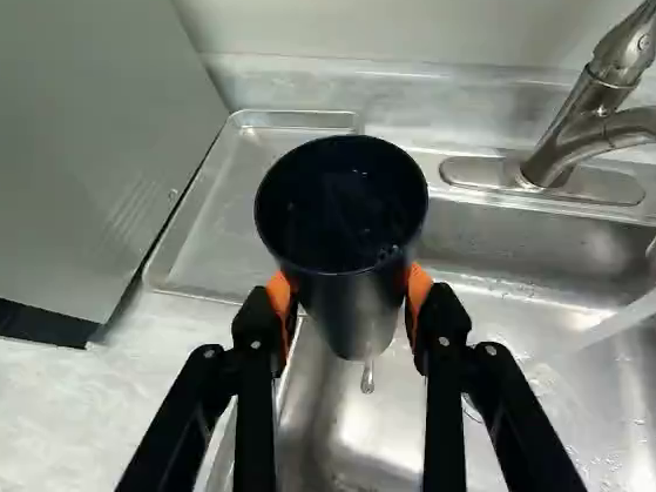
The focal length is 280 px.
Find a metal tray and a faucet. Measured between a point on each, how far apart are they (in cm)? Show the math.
Metal tray: at (210, 254), depth ≈ 37.6 cm
Faucet: at (590, 127), depth ≈ 26.2 cm
Offset across the image ≈ 43.4 cm
Depth offset = 37.6 - 26.2 = 11.4 cm
Distance = √(offset across the image² + depth offset²) = √(43.4² + 11.4²) = 44.9 cm
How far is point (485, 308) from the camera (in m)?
0.506
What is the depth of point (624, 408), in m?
0.413
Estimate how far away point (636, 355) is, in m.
0.442
